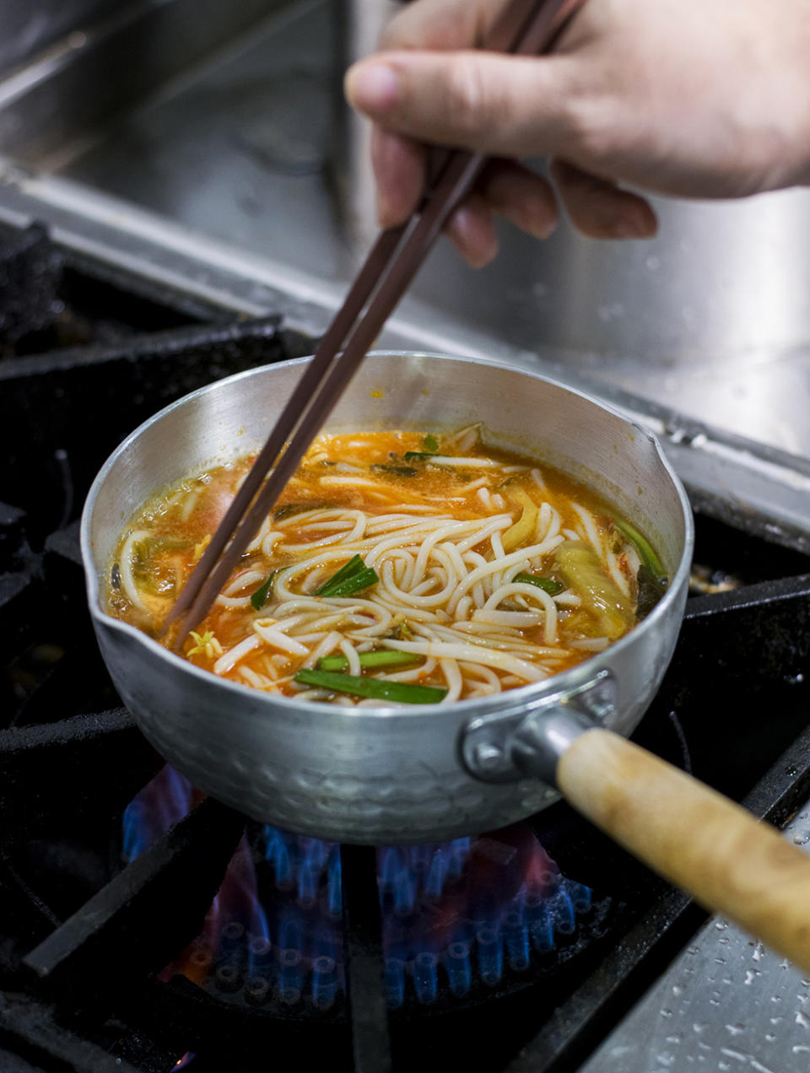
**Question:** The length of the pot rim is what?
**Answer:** About 16.7 cm

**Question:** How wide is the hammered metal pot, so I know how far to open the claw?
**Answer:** About 17.3 cm

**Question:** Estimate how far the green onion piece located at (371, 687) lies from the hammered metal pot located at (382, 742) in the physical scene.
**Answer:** About 6.9 cm

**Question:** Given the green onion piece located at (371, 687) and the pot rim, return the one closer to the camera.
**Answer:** The pot rim

